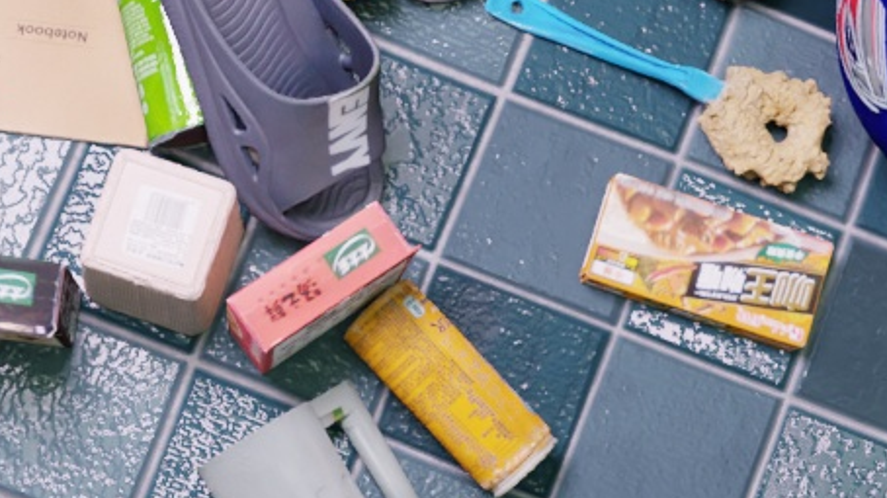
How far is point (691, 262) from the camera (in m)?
1.18
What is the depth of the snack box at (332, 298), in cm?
112.5
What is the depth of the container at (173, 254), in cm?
113.3
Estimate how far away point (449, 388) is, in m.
1.12
